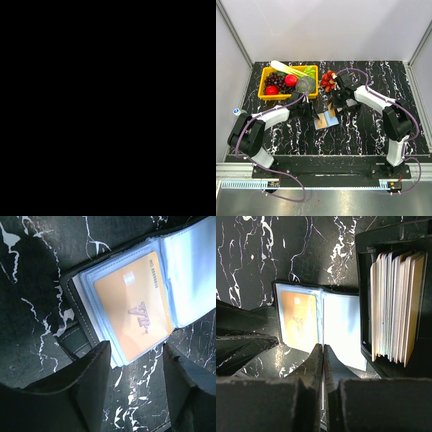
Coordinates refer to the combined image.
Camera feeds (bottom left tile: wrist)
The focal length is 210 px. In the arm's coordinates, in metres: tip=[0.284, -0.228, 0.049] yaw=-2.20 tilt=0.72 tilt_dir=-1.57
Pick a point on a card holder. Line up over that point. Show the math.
Card holder: pixel (192, 266)
Where the gripper would land: (115, 329)
Offset right in the picture ~ 0.070 m
Offset up in the picture ~ 0.043 m
Picture right, in the arm's axes = (cos(yaw), sin(yaw)) = (cos(-2.20), sin(-2.20)) = (-0.589, -0.808)
Picture up, in the arm's axes = (-sin(yaw), cos(yaw)) = (0.808, -0.589)
Move = offset right * picture right + offset up * picture up = 0.070 * (-0.589, -0.808) + 0.043 * (0.808, -0.589) = (-0.006, -0.082) m
Goal = tip + move = (0.284, -0.228) + (-0.006, -0.082) = (0.278, -0.310) m
Distance to move = sqrt((-0.006)**2 + (-0.082)**2) = 0.082 m
Already lined up (within 0.02 m)? 0.082 >= 0.02, so no
